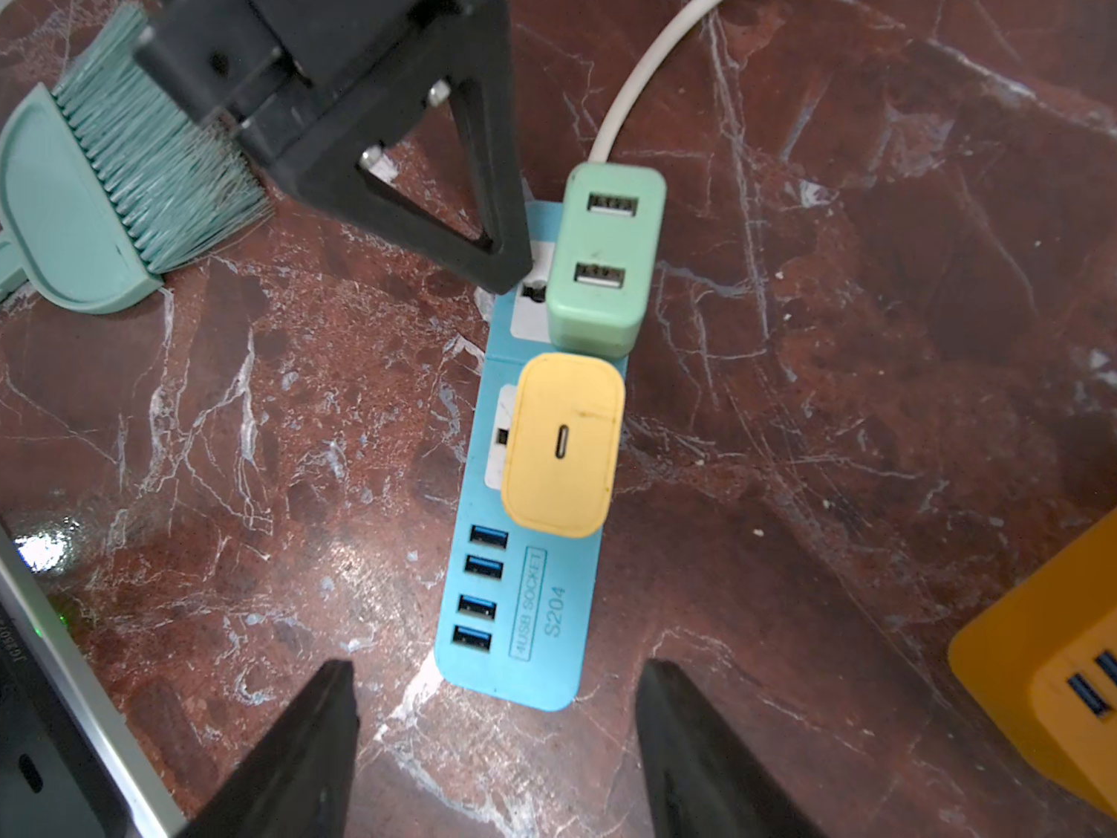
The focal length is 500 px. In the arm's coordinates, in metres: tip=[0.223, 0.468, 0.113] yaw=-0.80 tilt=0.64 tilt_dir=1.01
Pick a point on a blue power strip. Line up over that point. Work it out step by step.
Blue power strip: pixel (509, 647)
Spot straight below the gripper: (535, 597)
Offset right in the picture ≈ -0.009 m
Offset up in the picture ≈ -0.015 m
Picture right, in the arm's axes = (cos(yaw), sin(yaw)) = (cos(-0.80), sin(-0.80)) = (0.697, -0.717)
Picture up, in the arm's axes = (-sin(yaw), cos(yaw)) = (0.717, 0.697)
Move = offset right × picture right + offset up × picture up = -0.009 × (0.697, -0.717) + (-0.015) × (0.717, 0.697) = (-0.017, -0.004) m
New position = tip + move = (0.223, 0.468) + (-0.017, -0.004) = (0.206, 0.464) m
Distance to move = √((-0.017)² + (-0.004)²) = 0.017 m
Lined up to begin with (within 0.02 m)? 0.017 < 0.02, so yes
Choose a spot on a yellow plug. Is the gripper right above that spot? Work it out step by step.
Yellow plug: pixel (564, 440)
Spot straight below the gripper: (535, 597)
Offset right in the picture ≈ 0.011 m
Offset up in the picture ≈ 0.045 m
Picture right, in the arm's axes = (cos(yaw), sin(yaw)) = (cos(-0.80), sin(-0.80)) = (0.697, -0.717)
Picture up, in the arm's axes = (-sin(yaw), cos(yaw)) = (0.717, 0.697)
Move = offset right × picture right + offset up × picture up = 0.011 × (0.697, -0.717) + 0.045 × (0.717, 0.697) = (0.040, 0.023) m
New position = tip + move = (0.223, 0.468) + (0.040, 0.023) = (0.263, 0.491) m
Distance to move = √(0.040² + 0.023²) = 0.046 m
Lined up (within 0.02 m)? 0.046 ≥ 0.02, so no
